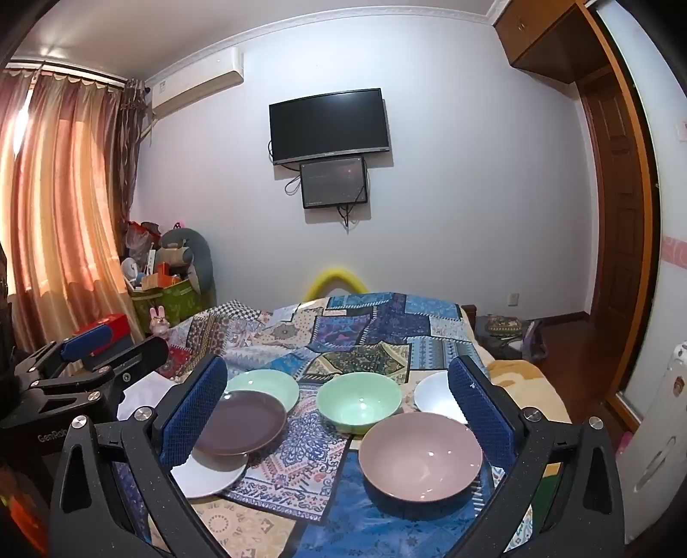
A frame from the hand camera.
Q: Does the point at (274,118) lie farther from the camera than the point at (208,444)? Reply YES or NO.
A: YES
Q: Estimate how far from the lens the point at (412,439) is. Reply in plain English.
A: I'd say 0.325 meters.
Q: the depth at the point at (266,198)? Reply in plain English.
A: It's 1.656 meters away.
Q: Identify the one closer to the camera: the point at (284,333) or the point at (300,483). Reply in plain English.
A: The point at (300,483) is in front.
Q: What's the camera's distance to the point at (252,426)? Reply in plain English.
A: Estimated at 0.409 meters.
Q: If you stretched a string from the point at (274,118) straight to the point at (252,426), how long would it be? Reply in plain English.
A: 1.689 meters or so.
